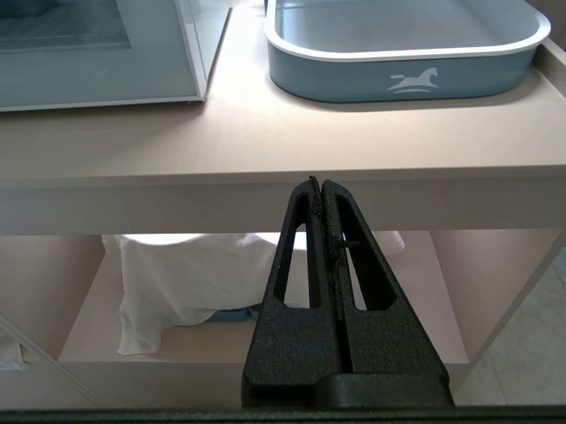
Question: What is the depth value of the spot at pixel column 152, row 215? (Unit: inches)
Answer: 17.0 inches

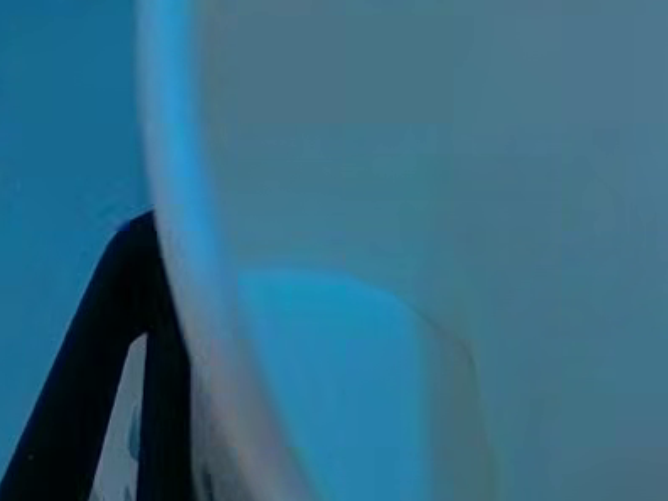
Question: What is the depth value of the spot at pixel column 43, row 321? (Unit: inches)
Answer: 6.1 inches

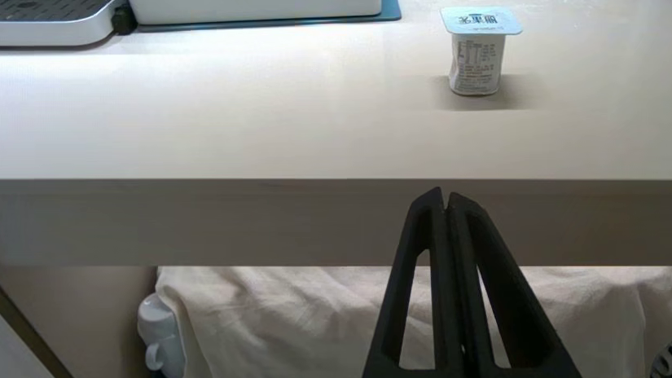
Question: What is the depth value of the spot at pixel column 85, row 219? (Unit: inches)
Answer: 17.6 inches

